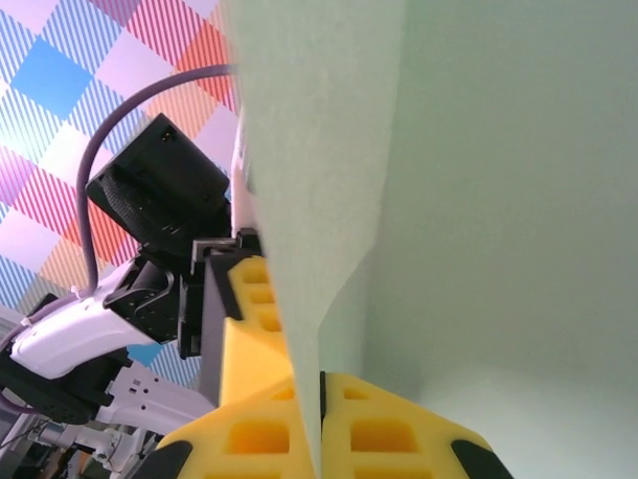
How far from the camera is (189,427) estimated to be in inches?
2.63

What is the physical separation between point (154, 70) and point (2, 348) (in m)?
0.45

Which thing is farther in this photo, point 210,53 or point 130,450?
point 130,450

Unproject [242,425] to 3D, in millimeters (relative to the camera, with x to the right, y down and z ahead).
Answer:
(-13, 32, 70)

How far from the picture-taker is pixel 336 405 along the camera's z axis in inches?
2.92

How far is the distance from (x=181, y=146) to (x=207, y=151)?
47.0 cm

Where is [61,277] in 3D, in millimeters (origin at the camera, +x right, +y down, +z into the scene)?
(-463, 69, 727)

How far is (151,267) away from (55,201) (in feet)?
1.66

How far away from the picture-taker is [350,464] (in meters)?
0.06

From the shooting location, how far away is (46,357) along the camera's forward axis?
39.3 cm

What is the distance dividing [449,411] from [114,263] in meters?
0.68

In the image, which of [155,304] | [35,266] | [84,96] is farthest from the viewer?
[35,266]

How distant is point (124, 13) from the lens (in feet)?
2.02

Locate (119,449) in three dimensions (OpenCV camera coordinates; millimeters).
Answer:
(-632, 666, 1282)

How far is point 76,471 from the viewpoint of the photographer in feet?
10.41

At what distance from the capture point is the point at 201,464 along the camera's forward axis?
5.7 centimetres

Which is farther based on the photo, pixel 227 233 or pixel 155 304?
pixel 155 304

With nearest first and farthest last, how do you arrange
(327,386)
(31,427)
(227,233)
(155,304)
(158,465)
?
(158,465) < (327,386) < (227,233) < (155,304) < (31,427)

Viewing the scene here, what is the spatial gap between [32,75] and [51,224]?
23.8 centimetres

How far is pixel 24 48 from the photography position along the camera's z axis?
60.7cm

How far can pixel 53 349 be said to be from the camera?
0.38 m

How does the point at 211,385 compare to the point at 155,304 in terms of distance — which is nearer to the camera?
the point at 211,385
